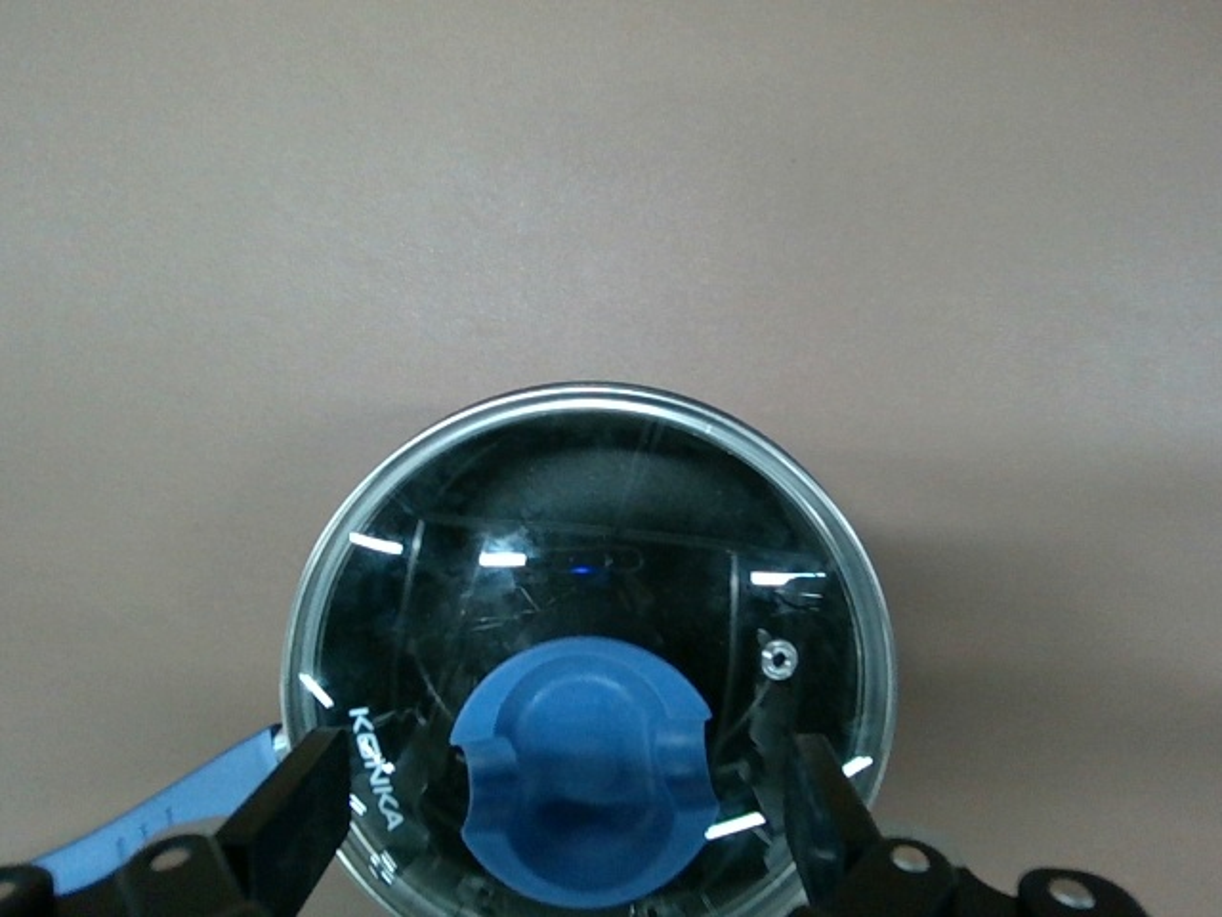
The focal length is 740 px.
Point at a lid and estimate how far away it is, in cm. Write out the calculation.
Pixel: (621, 514)
Edges: (287, 647), (890, 652)
Size in the image = √((890 − 287)² + (652 − 647)²) = 603 px
True size ≈ 16.7 cm
Depth = focal length × true size / size in the image = 740 × 16.7 / 603 = 20.5 cm
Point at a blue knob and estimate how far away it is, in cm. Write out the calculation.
Pixel: (579, 736)
Edges: (470, 782), (706, 762)
Size in the image = √((706 − 470)² + (782 − 762)²) = 237 px
True size ≈ 5.1 cm
Depth = focal length × true size / size in the image = 740 × 5.1 / 237 = 15.9 cm
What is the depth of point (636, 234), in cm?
27.9
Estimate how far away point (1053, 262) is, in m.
0.281
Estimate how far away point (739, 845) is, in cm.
20.0
